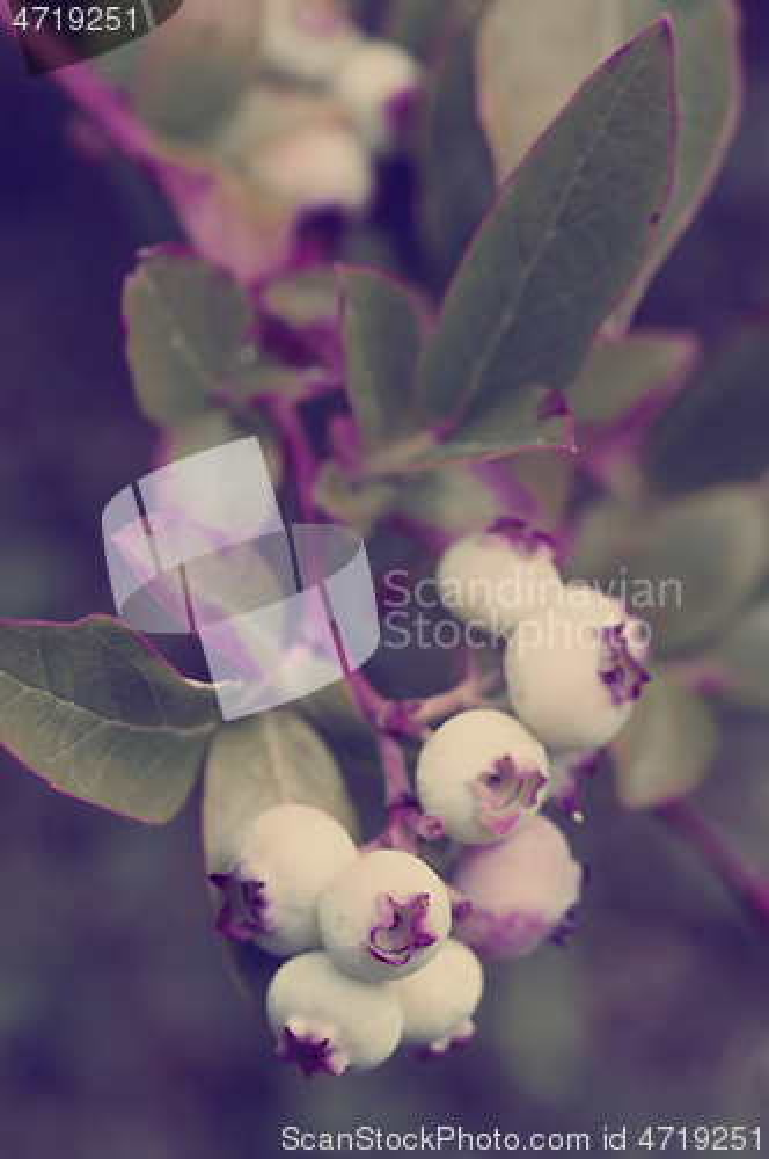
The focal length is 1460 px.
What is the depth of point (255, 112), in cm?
18.0
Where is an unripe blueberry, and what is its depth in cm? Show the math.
Position in the image: (573, 675)
Edges: (561, 608), (584, 749)
Size in pixels = sqrt((584 - 561)^2 + (749 - 608)^2) = 143 px
True size: about 1.1 cm
Depth = focal length * true size / size in pixels = 1460 * 1.1 / 143 = 11.2 cm
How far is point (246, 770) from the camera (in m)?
0.129
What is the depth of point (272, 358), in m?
0.162
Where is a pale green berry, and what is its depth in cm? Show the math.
Position in the image: (517, 891)
Edges: (473, 949), (561, 833)
Size in pixels = sqrt((561 - 473)^2 + (949 - 833)^2) = 146 px
True size: about 1.2 cm
Depth = focal length * true size / size in pixels = 1460 * 1.2 / 146 = 12.0 cm
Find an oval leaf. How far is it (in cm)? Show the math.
Position in the image: (559, 239)
Edges: (438, 420), (665, 22)
Size in pixels = sqrt((665 - 438)^2 + (420 - 22)^2) = 458 px
True size: about 4.1 cm
Depth = focal length * true size / size in pixels = 1460 * 4.1 / 458 = 13.1 cm
